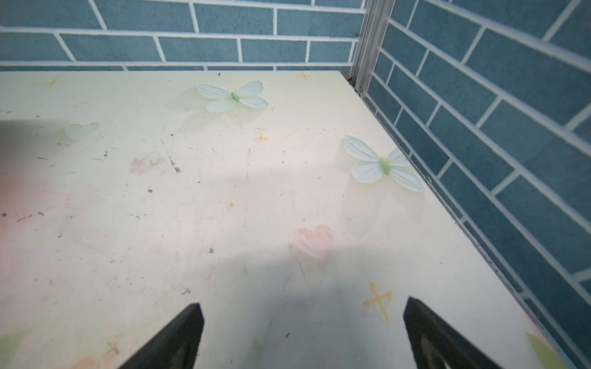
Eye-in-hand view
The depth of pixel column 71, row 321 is 13.6 centimetres.
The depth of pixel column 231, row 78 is 36.0 centimetres.
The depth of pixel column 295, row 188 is 22.7 centimetres.
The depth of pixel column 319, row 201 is 22.0 centimetres.
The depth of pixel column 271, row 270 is 17.0 centimetres.
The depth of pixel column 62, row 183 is 19.9 centimetres.
